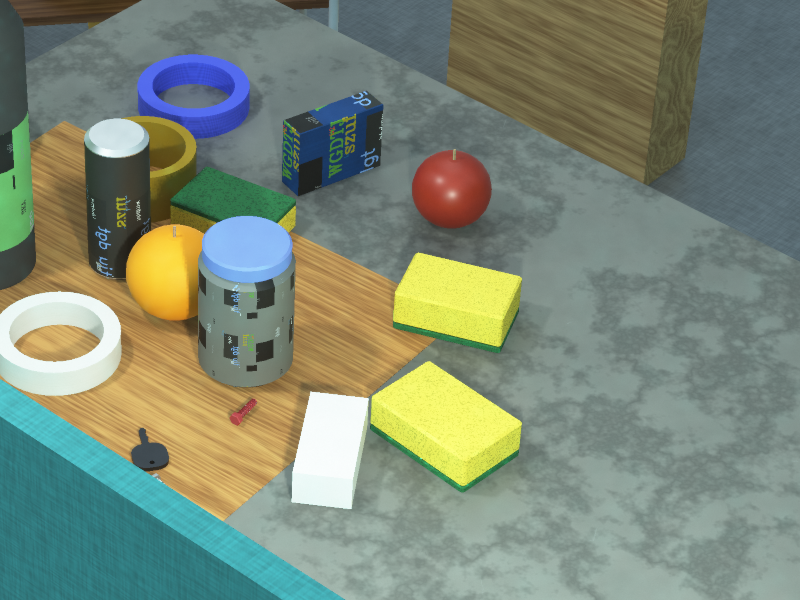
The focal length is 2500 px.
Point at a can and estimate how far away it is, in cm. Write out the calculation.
Location: (116, 193)
Edge pixels: (116, 119), (119, 279)
Apparent size = √((119 - 116)² + (279 - 119)²) = 160 px
Real size ≈ 13.9 cm
Distance from the camera = focal length · real size / apparent size = 2500 · 13.9 / 160 = 217.2 cm
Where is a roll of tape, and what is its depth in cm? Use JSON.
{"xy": [61, 371], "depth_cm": 197.6}
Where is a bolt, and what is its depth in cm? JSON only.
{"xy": [242, 412], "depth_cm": 197.4}
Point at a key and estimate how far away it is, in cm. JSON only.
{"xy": [149, 454], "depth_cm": 193.5}
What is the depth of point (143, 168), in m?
2.047
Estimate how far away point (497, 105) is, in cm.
349.1
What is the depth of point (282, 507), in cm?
190.2
